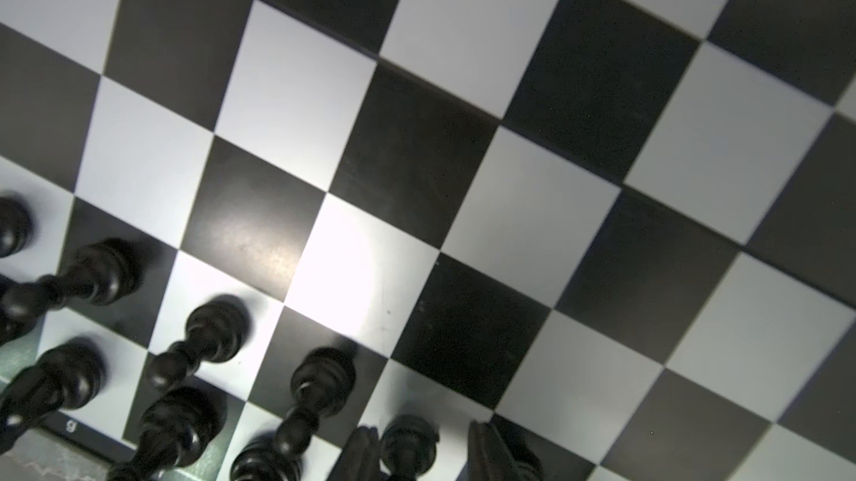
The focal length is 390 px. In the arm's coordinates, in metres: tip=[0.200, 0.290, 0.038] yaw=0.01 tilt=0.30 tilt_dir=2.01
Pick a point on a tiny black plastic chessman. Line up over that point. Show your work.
Tiny black plastic chessman: pixel (59, 384)
Spot straight below the gripper: (422, 409)
Gap right in the picture: about -0.097 m
Gap up in the picture: about 0.008 m
Picture right, in the arm's axes = (cos(yaw), sin(yaw)) = (cos(0.01), sin(0.01)) = (1.000, 0.010)
Picture up, in the arm's axes = (-sin(yaw), cos(yaw)) = (-0.010, 1.000)
Move = gap right * picture right + gap up * picture up = -0.097 * (1.000, 0.010) + 0.008 * (-0.010, 1.000) = (-0.097, 0.007) m
New position = tip + move = (0.200, 0.290) + (-0.097, 0.007) = (0.103, 0.297) m
Length of the move = sqrt((-0.097)^2 + 0.007^2) = 0.097 m
Already lined up (within 0.02 m)? 0.097 >= 0.02, so no
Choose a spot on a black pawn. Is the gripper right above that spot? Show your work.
Black pawn: pixel (217, 329)
Spot straight below the gripper: (422, 409)
Gap right in the picture: about -0.052 m
Gap up in the picture: about 0.024 m
Picture right, in the arm's axes = (cos(yaw), sin(yaw)) = (cos(0.01), sin(0.01)) = (1.000, 0.010)
Picture up, in the arm's axes = (-sin(yaw), cos(yaw)) = (-0.010, 1.000)
Move = gap right * picture right + gap up * picture up = -0.052 * (1.000, 0.010) + 0.024 * (-0.010, 1.000) = (-0.052, 0.023) m
New position = tip + move = (0.200, 0.290) + (-0.052, 0.023) = (0.148, 0.313) m
Length of the move = sqrt((-0.052)^2 + 0.023^2) = 0.057 m
Lined up (within 0.02 m)? 0.057 >= 0.02, so no
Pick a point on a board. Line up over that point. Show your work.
Board: pixel (566, 148)
Spot straight below the gripper: (422, 409)
Gap right in the picture: about 0.034 m
Gap up in the picture: about 0.066 m
Picture right, in the arm's axes = (cos(yaw), sin(yaw)) = (cos(0.01), sin(0.01)) = (1.000, 0.010)
Picture up, in the arm's axes = (-sin(yaw), cos(yaw)) = (-0.010, 1.000)
Move = gap right * picture right + gap up * picture up = 0.034 * (1.000, 0.010) + 0.066 * (-0.010, 1.000) = (0.033, 0.066) m
New position = tip + move = (0.200, 0.290) + (0.033, 0.066) = (0.233, 0.356) m
Length of the move = sqrt(0.033^2 + 0.066^2) = 0.074 m
Already lined up (within 0.02 m)? 0.074 >= 0.02, so no
